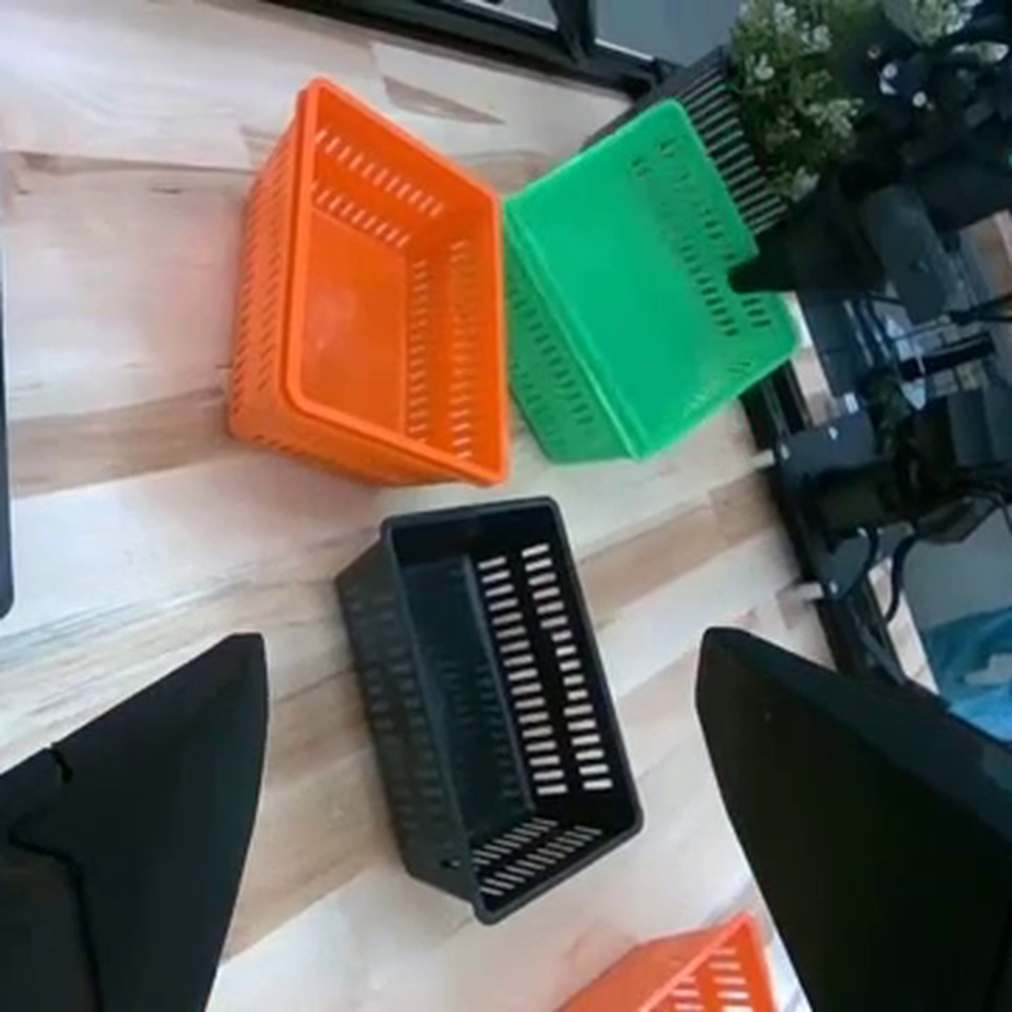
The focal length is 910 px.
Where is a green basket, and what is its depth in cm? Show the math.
Location: (645, 347)
Endpoints: (560, 170), (689, 429)
Size in the image = √((689 - 560)² + (429 - 170)²) = 289 px
Real size ≈ 16.1 cm
Distance = focal length × real size / size in the image = 910 × 16.1 / 289 = 50.7 cm
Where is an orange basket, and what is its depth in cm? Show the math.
Location: (369, 341)
Endpoints: (364, 480), (396, 127)
Size in the image = √((396 - 364)² + (480 - 127)²) = 354 px
Real size ≈ 16.4 cm
Distance = focal length × real size / size in the image = 910 × 16.4 / 354 = 42.2 cm
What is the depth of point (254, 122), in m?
0.436
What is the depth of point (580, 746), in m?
0.415
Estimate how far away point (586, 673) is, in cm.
41.4
